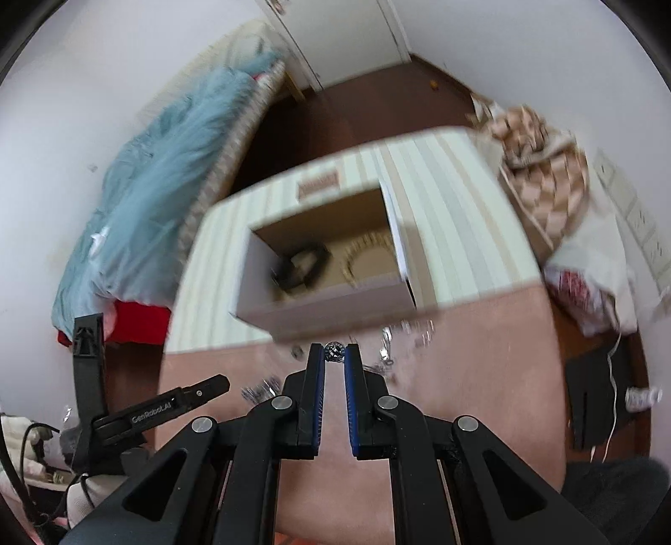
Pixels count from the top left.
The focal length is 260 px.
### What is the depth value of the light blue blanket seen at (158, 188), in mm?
About 508 millimeters from the camera.

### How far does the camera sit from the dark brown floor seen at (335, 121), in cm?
It's roughly 147.2 centimeters from the lens.

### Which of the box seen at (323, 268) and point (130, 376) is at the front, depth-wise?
It looks like the box seen at (323, 268) is nearer.

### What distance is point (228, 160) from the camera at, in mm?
About 762 millimeters.

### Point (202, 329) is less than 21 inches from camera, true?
Yes

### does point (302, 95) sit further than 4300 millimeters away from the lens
No

